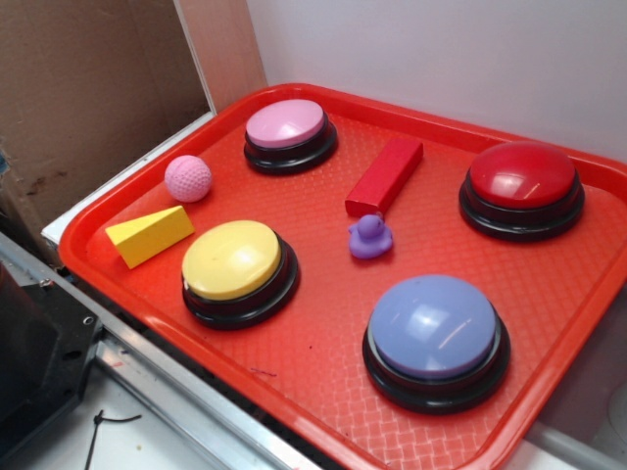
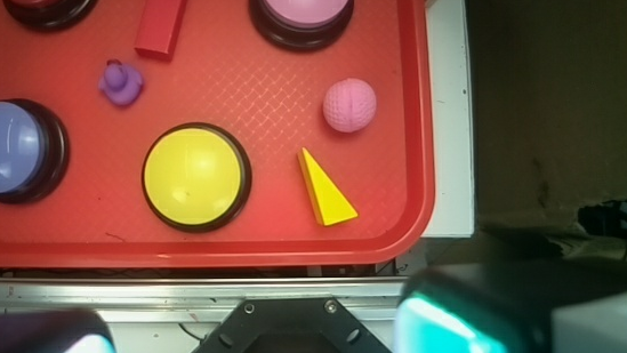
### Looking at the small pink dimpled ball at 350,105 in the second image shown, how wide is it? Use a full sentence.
Width-wise, the small pink dimpled ball at 350,105 in the second image shown comes in at 1.6 in.

